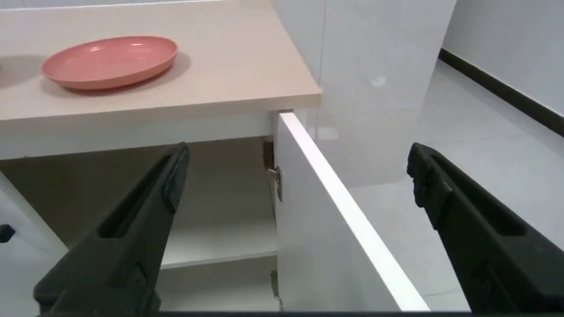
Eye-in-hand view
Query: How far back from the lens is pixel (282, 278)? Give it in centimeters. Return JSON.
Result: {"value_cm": 59.1}
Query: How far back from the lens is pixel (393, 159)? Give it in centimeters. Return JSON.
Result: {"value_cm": 124.0}
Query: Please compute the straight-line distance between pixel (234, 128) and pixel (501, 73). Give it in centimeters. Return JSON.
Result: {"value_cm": 181.8}
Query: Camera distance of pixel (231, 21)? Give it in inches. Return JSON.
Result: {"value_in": 21.7}
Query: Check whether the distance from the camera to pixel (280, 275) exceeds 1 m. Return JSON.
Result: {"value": false}
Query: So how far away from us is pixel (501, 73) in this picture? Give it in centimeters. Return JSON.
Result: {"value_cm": 156.5}
